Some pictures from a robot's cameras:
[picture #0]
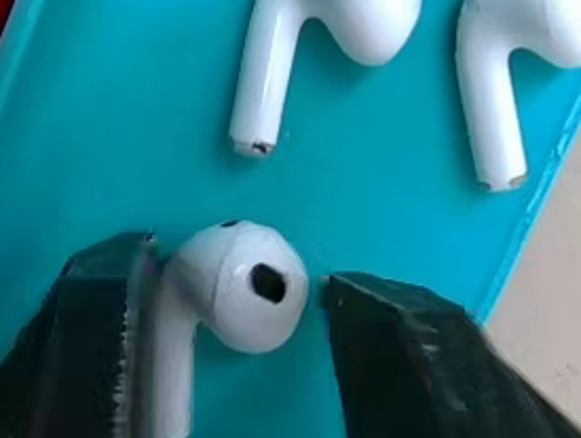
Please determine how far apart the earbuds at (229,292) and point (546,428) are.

3.6 centimetres

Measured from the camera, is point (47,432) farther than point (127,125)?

nope

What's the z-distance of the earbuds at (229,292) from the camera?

9.4 centimetres

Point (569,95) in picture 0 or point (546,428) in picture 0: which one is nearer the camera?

point (546,428) in picture 0

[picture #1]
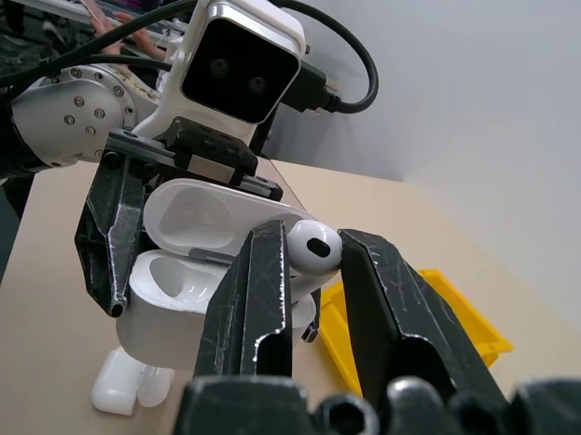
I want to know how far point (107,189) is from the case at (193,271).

4.2 centimetres

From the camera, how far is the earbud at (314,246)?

9.4 centimetres

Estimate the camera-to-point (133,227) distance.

10.9 centimetres

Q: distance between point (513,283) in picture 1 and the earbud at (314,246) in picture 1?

74.1 centimetres

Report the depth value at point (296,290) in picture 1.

10.2 centimetres

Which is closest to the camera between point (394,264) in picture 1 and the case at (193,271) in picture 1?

point (394,264) in picture 1

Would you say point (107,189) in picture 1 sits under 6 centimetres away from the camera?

nope

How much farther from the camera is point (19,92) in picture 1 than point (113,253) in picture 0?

10.9 centimetres

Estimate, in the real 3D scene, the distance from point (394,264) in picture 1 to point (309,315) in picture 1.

5.0 centimetres

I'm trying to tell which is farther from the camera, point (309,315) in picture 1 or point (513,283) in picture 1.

point (513,283) in picture 1

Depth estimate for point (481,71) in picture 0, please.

11.5 centimetres

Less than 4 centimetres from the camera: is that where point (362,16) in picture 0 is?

nope

